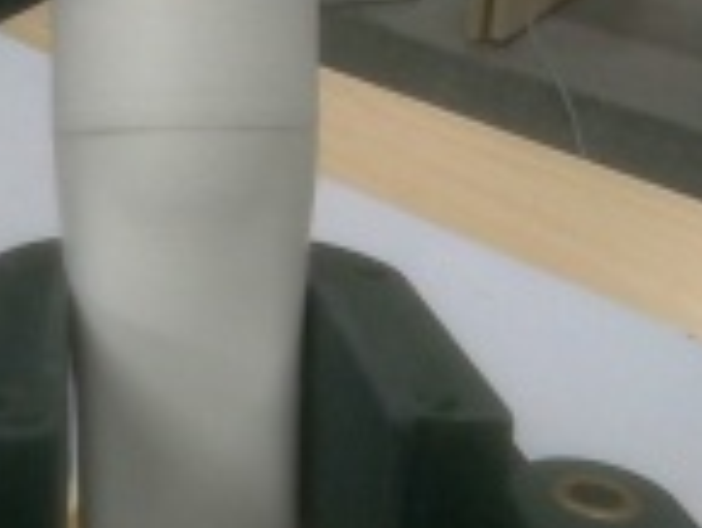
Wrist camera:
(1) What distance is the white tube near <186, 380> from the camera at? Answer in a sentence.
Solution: As far as I can tell, the white tube near <186, 380> is 7.7 centimeters from the camera.
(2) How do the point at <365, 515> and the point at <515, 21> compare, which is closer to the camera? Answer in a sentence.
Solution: The point at <365, 515> and the point at <515, 21> differ in depth, and the closer of them is the point at <365, 515>.
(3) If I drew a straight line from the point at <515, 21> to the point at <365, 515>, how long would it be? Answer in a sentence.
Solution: The Euclidean distance from the point at <515, 21> to the point at <365, 515> measures 187.1 centimeters.
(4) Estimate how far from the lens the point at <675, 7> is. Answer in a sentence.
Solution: The depth at the point at <675, 7> is 203.4 centimeters.
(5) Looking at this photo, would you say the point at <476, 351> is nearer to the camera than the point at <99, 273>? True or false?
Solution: False.
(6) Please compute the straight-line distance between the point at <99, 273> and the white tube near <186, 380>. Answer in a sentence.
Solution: A straight line from the point at <99, 273> to the white tube near <186, 380> would be 1.0 centimeters long.
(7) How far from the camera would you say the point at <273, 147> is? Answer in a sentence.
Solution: The camera sees the point at <273, 147> at a depth of 7.8 centimeters.
